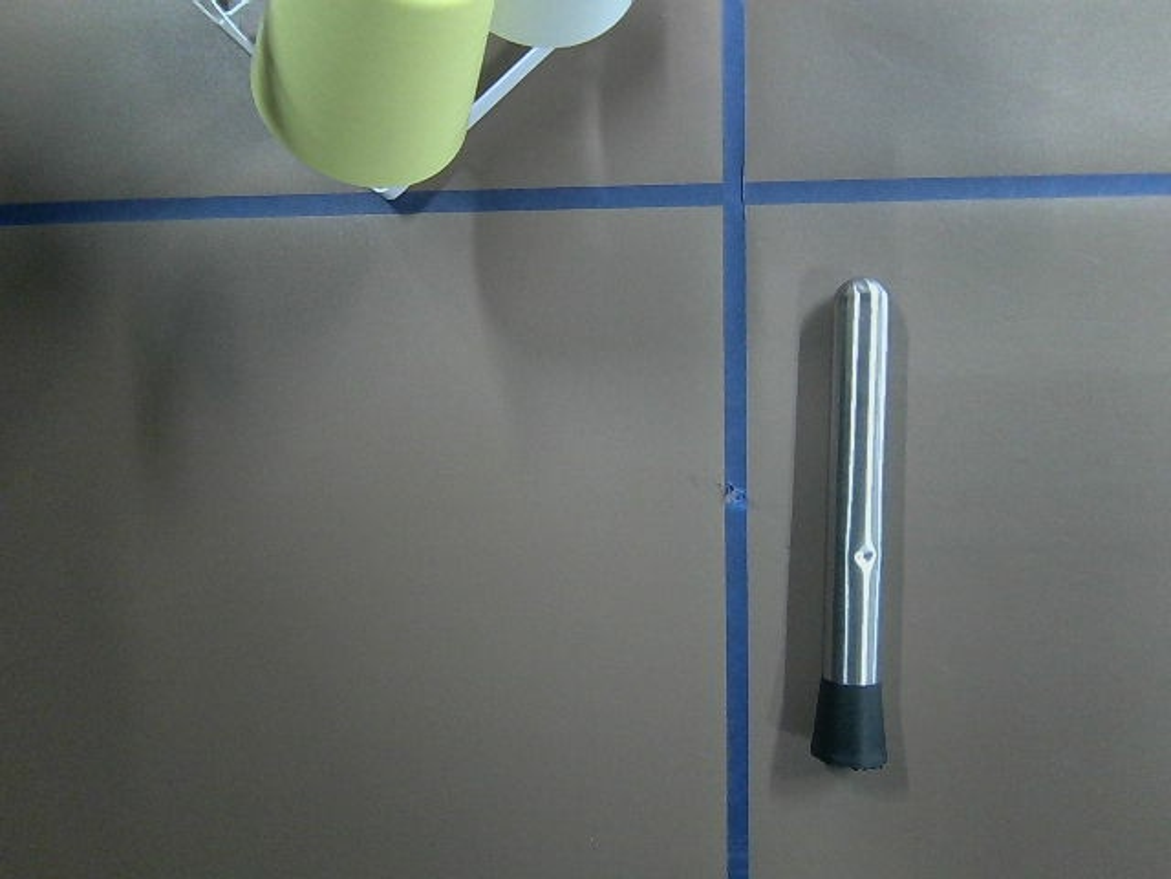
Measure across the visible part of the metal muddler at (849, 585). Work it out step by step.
Physical size ≈ 20.5 cm
Edge pixels: (848, 766), (851, 281)
Size in pixels = √((851 - 848)² + (766 - 281)²) = 485 px
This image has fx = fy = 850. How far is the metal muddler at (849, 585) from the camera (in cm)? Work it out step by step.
Depth = focal length · physical size / size in pixels = 850 · 20.5 / 485 = 35.9 cm
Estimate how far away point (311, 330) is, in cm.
38.7
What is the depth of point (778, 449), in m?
0.380
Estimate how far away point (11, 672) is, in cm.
39.9
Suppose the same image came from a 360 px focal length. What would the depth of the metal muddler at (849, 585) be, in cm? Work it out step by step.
Depth = focal length · physical size / size in pixels = 360 · 20.5 / 485 = 15.2 cm
